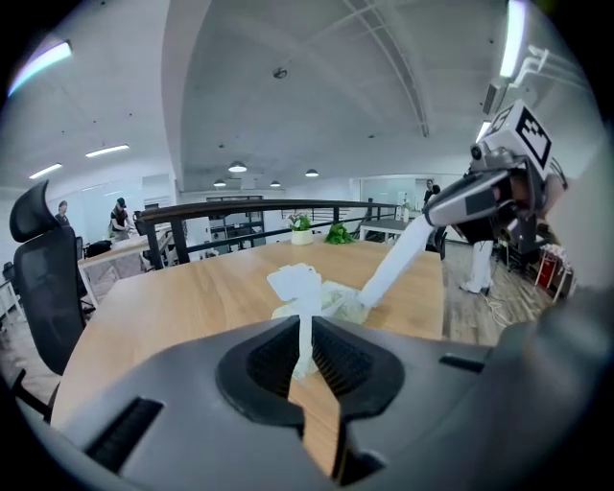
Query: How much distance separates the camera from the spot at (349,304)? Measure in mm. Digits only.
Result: 203
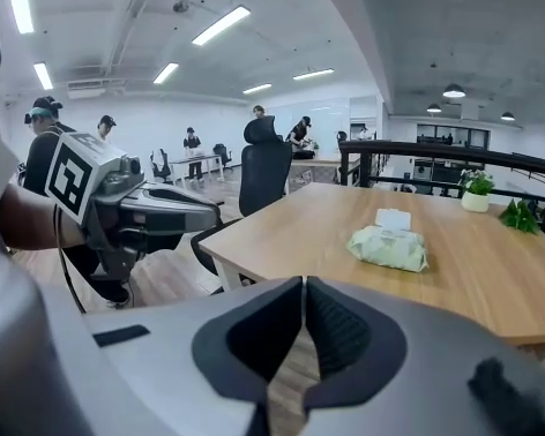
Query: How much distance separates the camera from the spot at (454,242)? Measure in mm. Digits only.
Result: 349
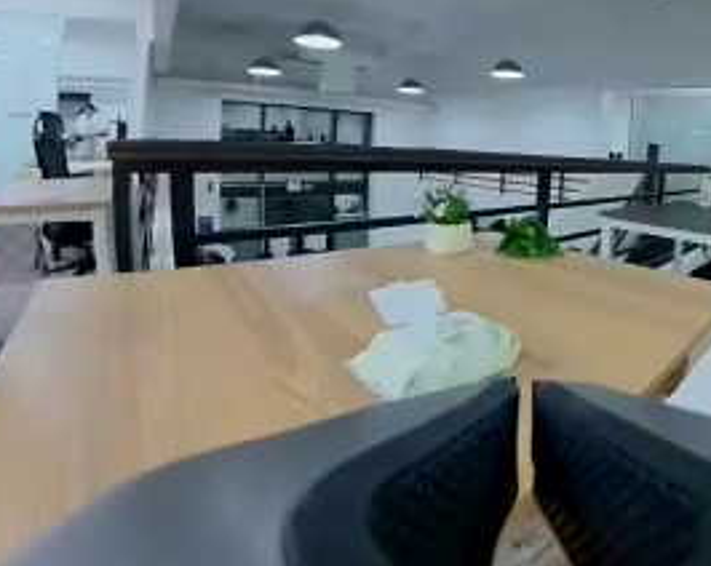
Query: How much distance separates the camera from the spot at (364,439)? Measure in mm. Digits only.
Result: 83
